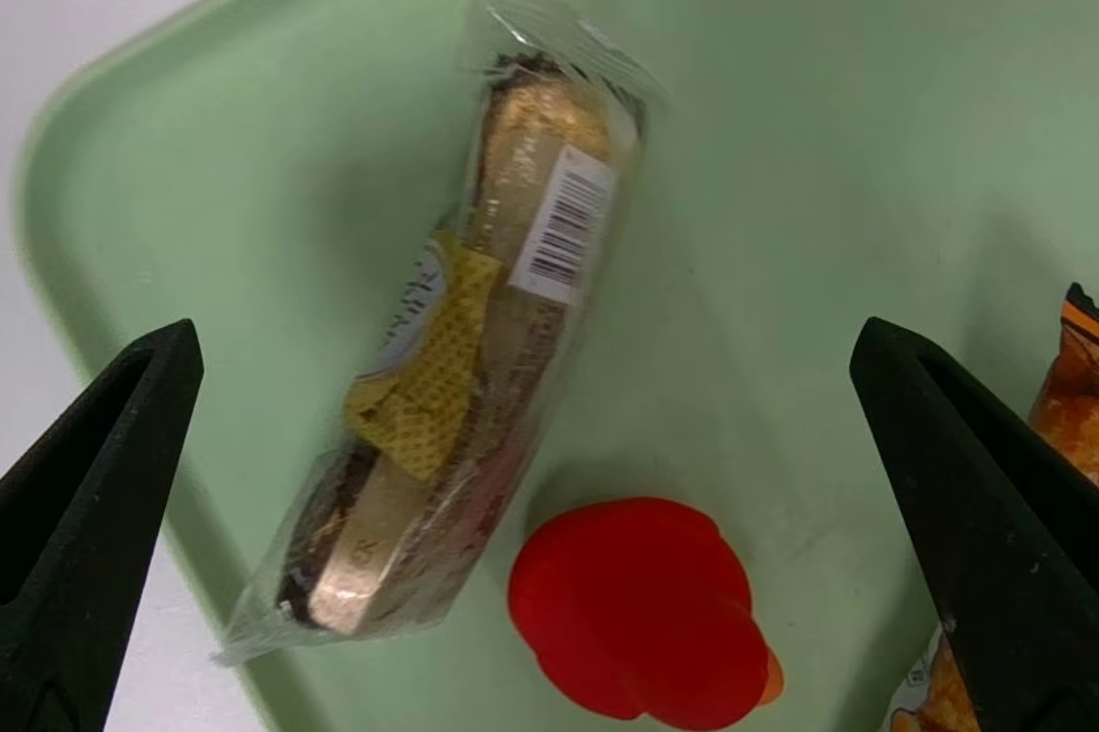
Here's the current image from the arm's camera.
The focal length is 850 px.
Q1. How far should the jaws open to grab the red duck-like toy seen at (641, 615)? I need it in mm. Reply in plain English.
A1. Side to side, the width of the red duck-like toy seen at (641, 615) is about 44 mm.

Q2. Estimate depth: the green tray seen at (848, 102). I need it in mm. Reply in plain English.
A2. The camera is separated from the green tray seen at (848, 102) by 178 mm.

